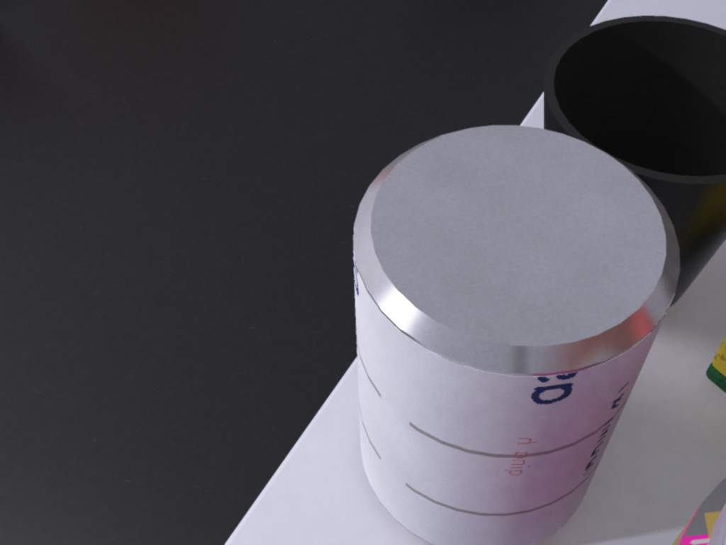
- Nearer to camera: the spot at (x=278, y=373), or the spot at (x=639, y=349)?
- The spot at (x=639, y=349)
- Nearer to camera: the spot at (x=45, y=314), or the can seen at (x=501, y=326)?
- The can seen at (x=501, y=326)
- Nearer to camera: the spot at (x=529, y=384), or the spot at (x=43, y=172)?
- The spot at (x=529, y=384)
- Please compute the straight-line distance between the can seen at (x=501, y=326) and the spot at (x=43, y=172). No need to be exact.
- 55 inches
